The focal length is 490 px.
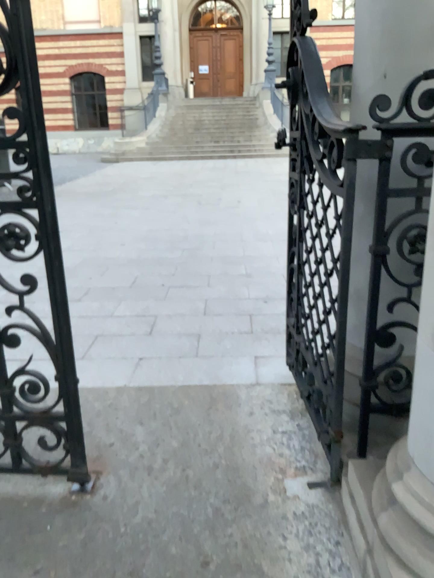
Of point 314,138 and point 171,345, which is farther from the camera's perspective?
point 171,345

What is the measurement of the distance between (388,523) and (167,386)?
1.24m

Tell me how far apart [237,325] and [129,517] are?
156 centimetres

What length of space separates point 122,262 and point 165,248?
54 cm

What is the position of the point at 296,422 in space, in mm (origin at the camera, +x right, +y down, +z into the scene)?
(313, 546, 1894)

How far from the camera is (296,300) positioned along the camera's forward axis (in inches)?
80.0

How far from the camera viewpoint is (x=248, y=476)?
1.60 metres

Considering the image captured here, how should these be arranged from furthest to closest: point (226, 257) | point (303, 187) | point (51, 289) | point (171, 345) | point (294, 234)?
point (226, 257) → point (171, 345) → point (294, 234) → point (303, 187) → point (51, 289)

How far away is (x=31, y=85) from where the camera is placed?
1.23 m

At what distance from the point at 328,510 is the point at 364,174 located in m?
1.04

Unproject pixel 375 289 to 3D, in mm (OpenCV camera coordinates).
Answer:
(533, 21, 1625)

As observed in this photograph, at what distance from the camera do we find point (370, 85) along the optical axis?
150 cm

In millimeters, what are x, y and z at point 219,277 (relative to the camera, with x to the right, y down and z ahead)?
(25, -39, 3787)

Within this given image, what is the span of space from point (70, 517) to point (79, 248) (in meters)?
3.57

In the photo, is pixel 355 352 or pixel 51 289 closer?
pixel 51 289

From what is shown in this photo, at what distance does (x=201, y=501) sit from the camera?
1.50 m

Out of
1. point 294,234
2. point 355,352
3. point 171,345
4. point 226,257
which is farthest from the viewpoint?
point 226,257

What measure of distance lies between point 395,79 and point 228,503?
137cm

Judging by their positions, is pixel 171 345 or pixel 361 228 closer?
pixel 361 228

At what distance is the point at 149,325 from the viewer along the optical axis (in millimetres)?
2912

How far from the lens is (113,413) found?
78.0 inches

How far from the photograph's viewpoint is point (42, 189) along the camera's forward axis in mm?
1297

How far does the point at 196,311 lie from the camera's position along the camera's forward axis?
3117 mm
